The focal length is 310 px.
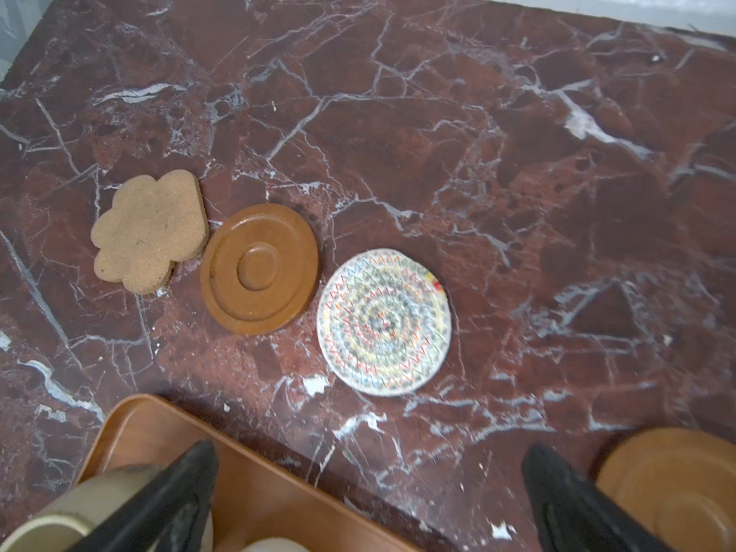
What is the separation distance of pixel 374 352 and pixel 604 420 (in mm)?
161

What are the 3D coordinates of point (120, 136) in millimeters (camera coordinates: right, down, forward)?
(-276, -146, 344)

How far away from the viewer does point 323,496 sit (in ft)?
0.705

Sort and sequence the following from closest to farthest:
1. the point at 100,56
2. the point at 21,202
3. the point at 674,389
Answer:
the point at 674,389 → the point at 21,202 → the point at 100,56

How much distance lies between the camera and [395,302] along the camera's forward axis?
0.246 meters

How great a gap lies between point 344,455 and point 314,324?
0.095m

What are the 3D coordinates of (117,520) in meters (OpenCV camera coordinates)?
(-0.052, 0.048, 0.064)

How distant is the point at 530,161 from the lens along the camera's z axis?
0.848ft

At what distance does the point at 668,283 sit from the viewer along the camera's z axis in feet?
0.728

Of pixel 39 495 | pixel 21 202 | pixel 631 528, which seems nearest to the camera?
pixel 631 528

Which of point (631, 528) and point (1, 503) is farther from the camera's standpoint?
point (1, 503)

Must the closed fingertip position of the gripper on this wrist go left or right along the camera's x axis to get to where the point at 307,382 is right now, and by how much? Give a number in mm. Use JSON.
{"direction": "left", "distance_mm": 47}

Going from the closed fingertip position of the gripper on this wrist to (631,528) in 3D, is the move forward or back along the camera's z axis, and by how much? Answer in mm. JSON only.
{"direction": "back", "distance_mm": 32}

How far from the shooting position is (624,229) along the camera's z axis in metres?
0.235

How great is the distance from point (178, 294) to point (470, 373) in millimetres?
263

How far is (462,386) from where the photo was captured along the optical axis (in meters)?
0.229

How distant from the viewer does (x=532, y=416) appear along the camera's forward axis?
0.712 ft

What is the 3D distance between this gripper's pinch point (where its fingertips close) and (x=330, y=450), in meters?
0.161

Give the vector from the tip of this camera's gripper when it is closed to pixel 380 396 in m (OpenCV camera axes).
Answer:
(0.011, 0.036, 0.144)

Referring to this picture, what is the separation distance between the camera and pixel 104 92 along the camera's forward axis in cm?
36.4

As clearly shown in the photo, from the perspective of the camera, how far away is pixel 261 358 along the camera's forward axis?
261 millimetres

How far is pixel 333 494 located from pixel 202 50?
1.442 ft

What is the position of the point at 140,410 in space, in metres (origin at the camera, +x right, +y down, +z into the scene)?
(-0.195, 0.108, 0.264)

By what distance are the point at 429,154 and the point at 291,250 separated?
0.144 meters

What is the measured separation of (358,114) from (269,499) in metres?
0.314

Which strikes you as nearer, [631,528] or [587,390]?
[631,528]
